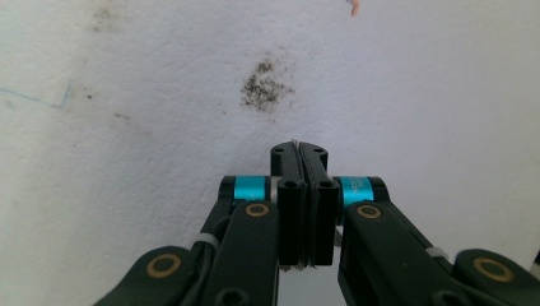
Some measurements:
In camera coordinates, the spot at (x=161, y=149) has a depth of 0.125 m.
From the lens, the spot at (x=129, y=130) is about 0.122 m away.
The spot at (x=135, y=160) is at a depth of 0.124 m.
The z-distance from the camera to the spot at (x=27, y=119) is 0.118 m.
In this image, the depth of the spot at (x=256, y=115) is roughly 0.127 m.
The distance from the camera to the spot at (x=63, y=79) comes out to 0.117 m.
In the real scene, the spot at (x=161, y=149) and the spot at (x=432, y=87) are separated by 0.132 m, point to point.
